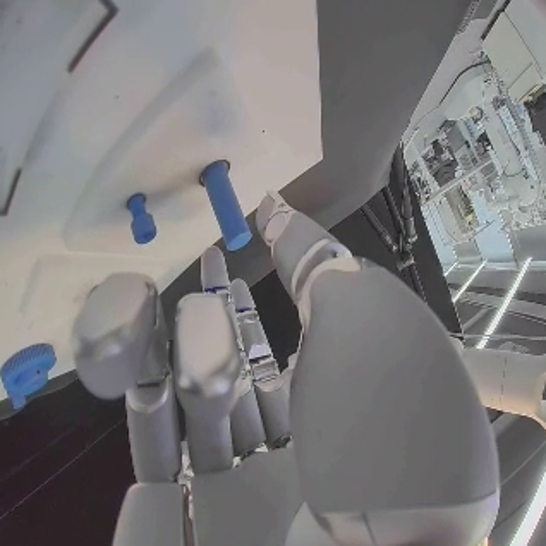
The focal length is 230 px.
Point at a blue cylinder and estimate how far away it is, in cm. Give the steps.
Pixel: (236, 232)
Edge pixels: (212, 164), (239, 247)
Apparent span = sqrt((239 - 212)^2 + (247 - 164)^2) = 87 px
Physical span ≈ 4.5 cm
Distance from the camera = focal length * physical span / apparent span = 230 * 4.5 / 87 = 11.9 cm
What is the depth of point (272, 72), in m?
0.095
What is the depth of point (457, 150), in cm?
250.4
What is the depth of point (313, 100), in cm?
13.4
